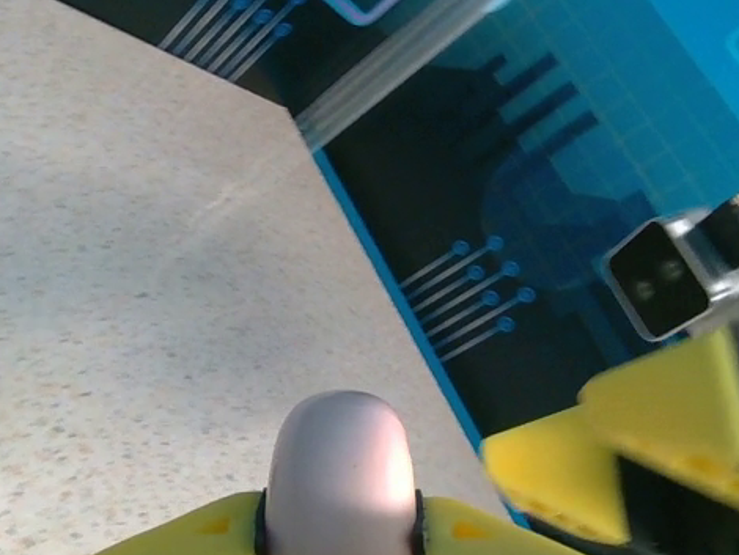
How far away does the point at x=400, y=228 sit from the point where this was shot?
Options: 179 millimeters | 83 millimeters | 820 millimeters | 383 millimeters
820 millimeters
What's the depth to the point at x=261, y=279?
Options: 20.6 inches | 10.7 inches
20.6 inches
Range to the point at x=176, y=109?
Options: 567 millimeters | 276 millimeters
567 millimeters
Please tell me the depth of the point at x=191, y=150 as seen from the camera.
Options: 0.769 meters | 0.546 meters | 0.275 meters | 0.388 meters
0.546 meters
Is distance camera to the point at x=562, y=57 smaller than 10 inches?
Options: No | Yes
No
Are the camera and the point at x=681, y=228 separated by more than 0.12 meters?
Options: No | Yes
Yes
